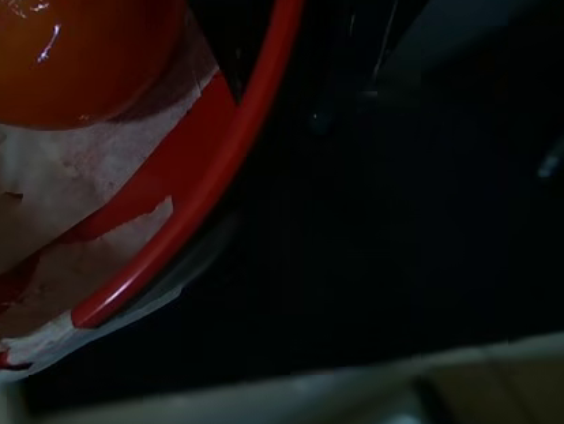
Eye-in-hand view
Measured in 3D, the distance from pixel (100, 21) to pixel (23, 109) is 0.9 inches.
In camera coordinates, pixel (255, 102) has a depth of 2.4 inches.
Seen from the camera, pixel (100, 21) lies at a depth of 3.5 inches.
Of pixel (17, 164) and pixel (23, 109), the one farther from the camera is pixel (17, 164).
The depth of pixel (149, 30) is 3.8 inches.
Measured point to point, pixel (255, 102) and pixel (91, 244) are 2.7 inches apart.
The estimated depth of pixel (10, 79) from the camera is 3.6 inches.
From the look of it, pixel (91, 244) is 4.5 inches from the camera.
